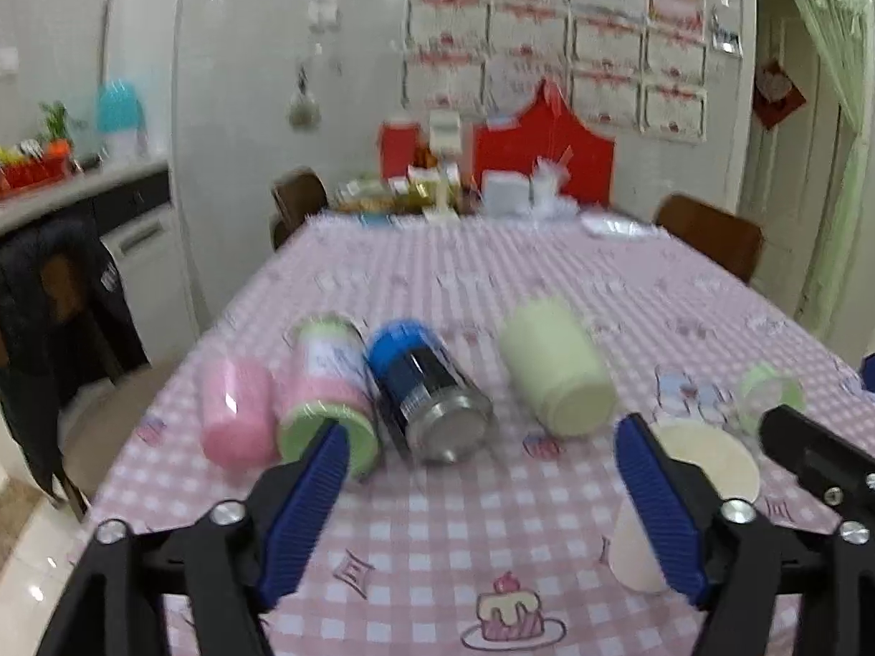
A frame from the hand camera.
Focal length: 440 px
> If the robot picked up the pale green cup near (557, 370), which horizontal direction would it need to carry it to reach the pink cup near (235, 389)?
left
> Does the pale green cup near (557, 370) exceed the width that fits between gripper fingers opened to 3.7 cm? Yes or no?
yes
